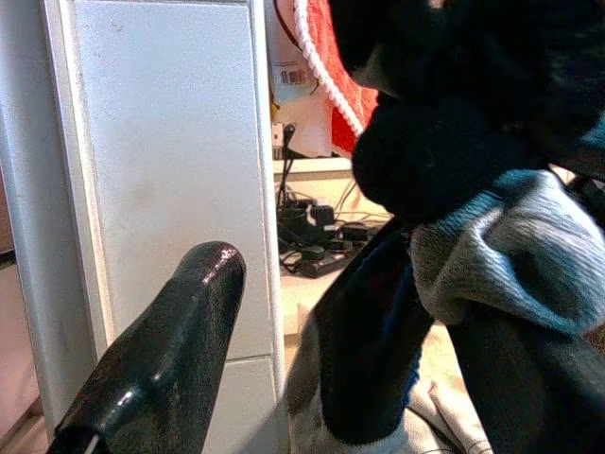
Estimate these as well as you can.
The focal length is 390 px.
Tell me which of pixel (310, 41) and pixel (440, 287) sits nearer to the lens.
I'd say pixel (440, 287).
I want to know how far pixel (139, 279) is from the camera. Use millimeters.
About 289 mm.
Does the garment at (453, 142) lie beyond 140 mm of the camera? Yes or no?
no
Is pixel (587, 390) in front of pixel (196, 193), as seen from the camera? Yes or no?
yes
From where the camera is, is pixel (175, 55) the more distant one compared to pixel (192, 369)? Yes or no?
yes
